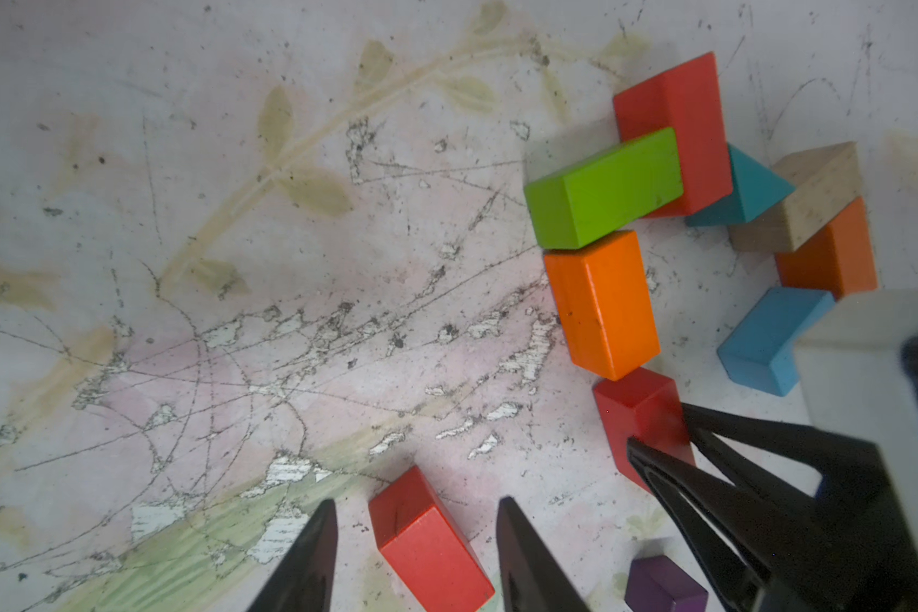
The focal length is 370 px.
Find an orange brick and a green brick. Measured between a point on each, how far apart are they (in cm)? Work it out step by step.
Orange brick: pixel (599, 287), depth ≈ 16.0 cm
Green brick: pixel (606, 191), depth ≈ 15.4 cm
Offset in the image plane ≈ 3.8 cm
Depth offset = 16.0 − 15.4 = 0.6 cm
Straight-line distance = √(offset in the image plane² + depth offset²) = √(3.8² + 0.6²) = 3.8 cm
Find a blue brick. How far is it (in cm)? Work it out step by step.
Pixel: (754, 353)
Edge pixels: (748, 386), (793, 288)
Apparent size = √((793 − 748)² + (386 − 288)²) = 108 px
True size ≈ 6.2 cm
Distance = focal length × true size / apparent size = 370 × 6.2 / 108 = 21.2 cm
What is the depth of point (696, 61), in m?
0.16
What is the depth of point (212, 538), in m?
0.16
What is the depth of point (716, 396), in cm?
23.8
